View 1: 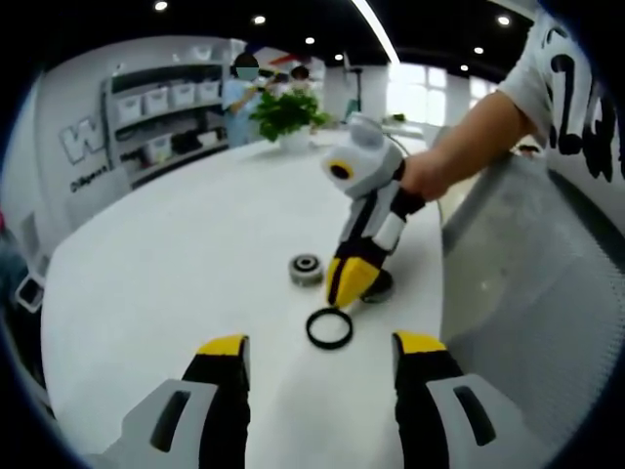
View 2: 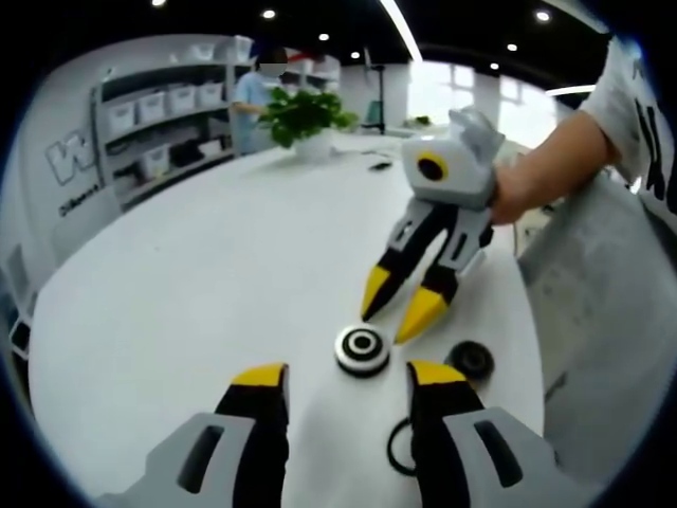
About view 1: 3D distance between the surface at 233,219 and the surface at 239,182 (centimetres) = 24.7
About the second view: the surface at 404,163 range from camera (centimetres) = 17.7
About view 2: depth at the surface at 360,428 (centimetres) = 12.1
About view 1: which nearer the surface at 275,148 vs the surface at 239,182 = surface at 239,182
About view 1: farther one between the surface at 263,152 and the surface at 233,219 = surface at 263,152
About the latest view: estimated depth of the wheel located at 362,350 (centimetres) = 15.5
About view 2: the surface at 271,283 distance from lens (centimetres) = 24.6
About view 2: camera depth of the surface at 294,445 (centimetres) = 11.0
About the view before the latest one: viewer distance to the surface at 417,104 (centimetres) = 359.8
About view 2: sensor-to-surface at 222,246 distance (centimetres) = 31.8
